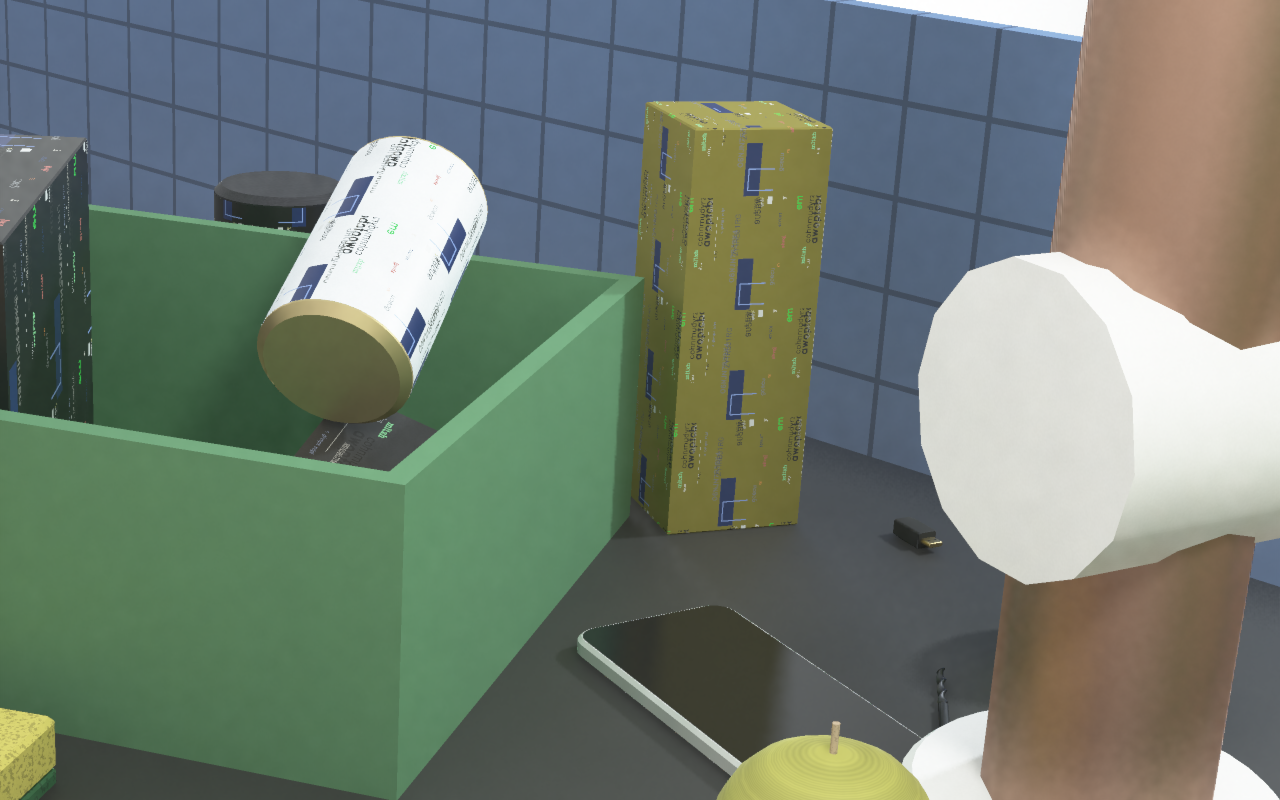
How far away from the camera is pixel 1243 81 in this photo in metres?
0.590

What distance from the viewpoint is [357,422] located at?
863mm

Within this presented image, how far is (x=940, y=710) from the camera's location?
0.828m

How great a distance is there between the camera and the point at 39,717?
72.9 cm

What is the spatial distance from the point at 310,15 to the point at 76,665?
0.883 m

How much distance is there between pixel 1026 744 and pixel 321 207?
59.1 cm

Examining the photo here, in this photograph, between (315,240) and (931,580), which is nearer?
(315,240)

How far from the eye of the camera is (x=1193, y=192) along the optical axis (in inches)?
23.73

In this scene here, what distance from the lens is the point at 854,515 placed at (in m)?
1.036

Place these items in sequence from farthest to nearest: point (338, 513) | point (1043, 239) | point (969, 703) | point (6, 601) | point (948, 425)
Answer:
point (1043, 239) > point (969, 703) > point (6, 601) > point (338, 513) > point (948, 425)

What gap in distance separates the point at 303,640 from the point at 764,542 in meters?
0.317

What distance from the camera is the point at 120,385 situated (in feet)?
3.487

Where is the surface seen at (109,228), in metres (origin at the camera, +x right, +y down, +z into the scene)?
(-0.264, -0.085, 1.038)

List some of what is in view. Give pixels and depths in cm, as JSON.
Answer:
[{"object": "can", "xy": [374, 281], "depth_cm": 84.0}, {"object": "plug", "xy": [915, 533], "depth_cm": 99.7}]

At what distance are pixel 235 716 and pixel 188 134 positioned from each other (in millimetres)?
1010

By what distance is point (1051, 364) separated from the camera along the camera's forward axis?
2.041 ft

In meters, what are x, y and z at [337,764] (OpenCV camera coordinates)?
(-0.108, 0.130, 0.744)

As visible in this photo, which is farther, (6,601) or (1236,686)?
(1236,686)
